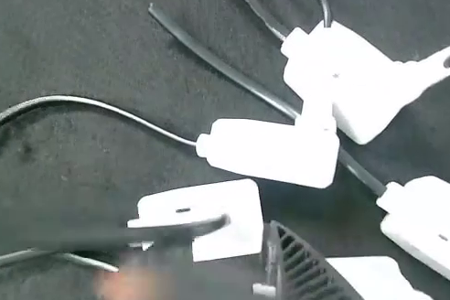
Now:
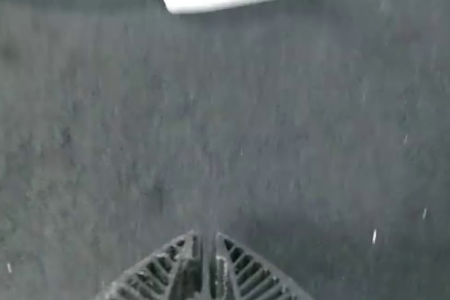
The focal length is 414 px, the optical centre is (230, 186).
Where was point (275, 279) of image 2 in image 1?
on the gripper
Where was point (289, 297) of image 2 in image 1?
on the gripper
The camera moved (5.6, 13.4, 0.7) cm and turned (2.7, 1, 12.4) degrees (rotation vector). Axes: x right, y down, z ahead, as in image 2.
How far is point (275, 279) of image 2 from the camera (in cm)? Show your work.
In image 1: it moves with the camera, so can't triangulate
Depth by eye ≈ 11.0 cm
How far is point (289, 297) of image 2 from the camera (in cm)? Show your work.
In image 1: it moves with the camera, so can't triangulate
Depth by eye ≈ 10.3 cm
